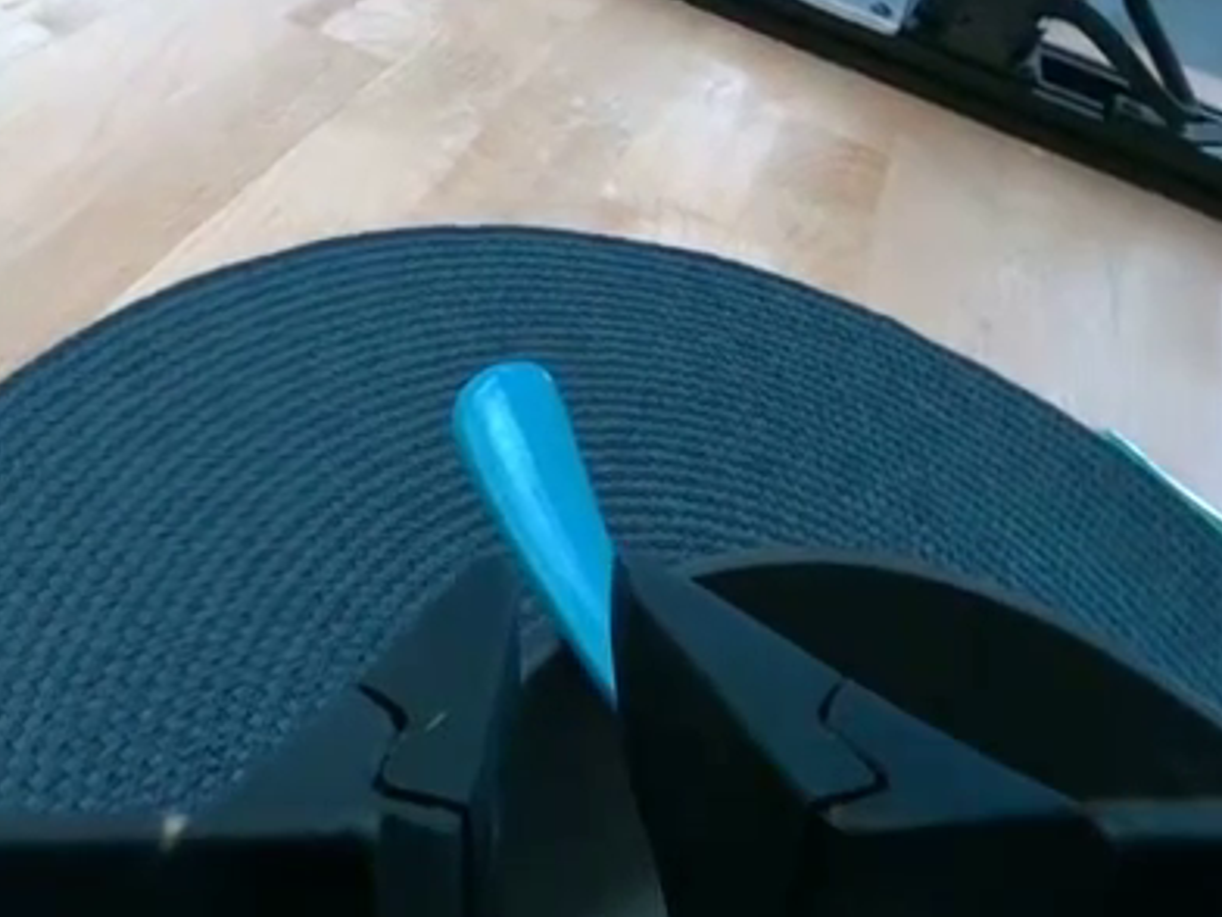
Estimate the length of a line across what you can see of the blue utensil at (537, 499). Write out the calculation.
Physical span ≈ 4.4 cm
Edge pixels: (493, 370), (604, 697)
Span in the image = sqrt((604 - 493)^2 + (697 - 370)^2) = 345 px
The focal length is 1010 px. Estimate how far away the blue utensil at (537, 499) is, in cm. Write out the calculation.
Depth = focal length * physical span / span in the image = 1010 * 4.4 / 345 = 12.9 cm
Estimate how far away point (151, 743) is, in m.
0.187
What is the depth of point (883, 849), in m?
0.051
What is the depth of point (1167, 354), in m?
0.355
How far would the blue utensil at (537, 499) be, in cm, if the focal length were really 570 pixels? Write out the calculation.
Depth = focal length * physical span / span in the image = 570 * 4.4 / 345 = 7.3 cm
